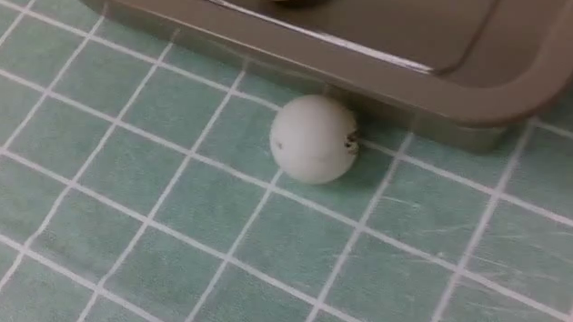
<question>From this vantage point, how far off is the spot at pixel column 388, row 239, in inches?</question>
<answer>~14.3 inches.</answer>
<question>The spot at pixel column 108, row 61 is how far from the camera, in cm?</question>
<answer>~45.1 centimeters.</answer>
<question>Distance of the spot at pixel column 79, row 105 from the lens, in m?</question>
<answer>~0.441 meters.</answer>
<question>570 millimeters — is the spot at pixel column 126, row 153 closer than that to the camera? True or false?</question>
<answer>True.</answer>
